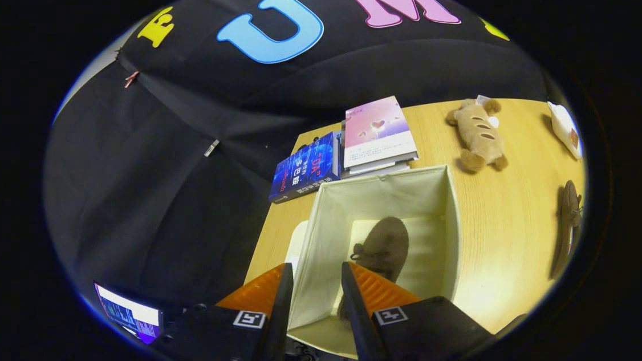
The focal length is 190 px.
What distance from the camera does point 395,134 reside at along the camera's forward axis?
0.372 m

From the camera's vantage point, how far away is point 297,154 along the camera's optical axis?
641mm

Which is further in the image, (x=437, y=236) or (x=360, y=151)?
(x=360, y=151)

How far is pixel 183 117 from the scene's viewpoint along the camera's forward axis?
70.8cm

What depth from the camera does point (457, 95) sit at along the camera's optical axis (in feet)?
1.498

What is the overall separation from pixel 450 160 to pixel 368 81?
393mm

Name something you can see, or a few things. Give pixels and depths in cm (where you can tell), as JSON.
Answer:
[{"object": "tan plush toy", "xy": [480, 134]}, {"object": "cream fabric storage box", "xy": [455, 228], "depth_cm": 16.4}, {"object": "wooden table", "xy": [508, 263]}, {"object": "white packet", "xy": [565, 127]}]

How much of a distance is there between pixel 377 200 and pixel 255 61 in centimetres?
64.9

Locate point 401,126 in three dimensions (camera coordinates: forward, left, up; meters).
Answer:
(0.378, -0.179, 0.141)

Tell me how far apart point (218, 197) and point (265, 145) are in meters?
0.389

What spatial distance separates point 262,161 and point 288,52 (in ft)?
2.145

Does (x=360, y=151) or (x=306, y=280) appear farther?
(x=360, y=151)

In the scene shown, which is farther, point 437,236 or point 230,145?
point 230,145

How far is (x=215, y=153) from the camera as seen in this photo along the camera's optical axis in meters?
0.849

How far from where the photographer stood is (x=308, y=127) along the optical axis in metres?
0.789

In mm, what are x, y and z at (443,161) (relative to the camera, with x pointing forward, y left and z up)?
(374, -290, 55)

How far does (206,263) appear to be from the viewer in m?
0.692

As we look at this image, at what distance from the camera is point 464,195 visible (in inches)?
11.93
